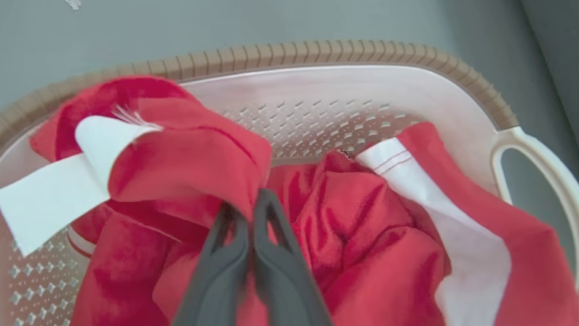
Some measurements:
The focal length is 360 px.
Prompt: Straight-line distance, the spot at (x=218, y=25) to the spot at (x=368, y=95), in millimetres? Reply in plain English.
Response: The direct distance between the spot at (x=218, y=25) and the spot at (x=368, y=95) works out to 202 mm.

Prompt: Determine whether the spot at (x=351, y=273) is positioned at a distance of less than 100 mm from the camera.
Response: No

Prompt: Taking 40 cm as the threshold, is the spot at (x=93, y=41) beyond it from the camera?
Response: No

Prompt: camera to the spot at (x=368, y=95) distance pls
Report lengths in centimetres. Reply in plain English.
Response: The camera is separated from the spot at (x=368, y=95) by 24.4 cm.

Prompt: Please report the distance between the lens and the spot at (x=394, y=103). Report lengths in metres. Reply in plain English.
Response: The spot at (x=394, y=103) appears at a camera distance of 0.250 m.

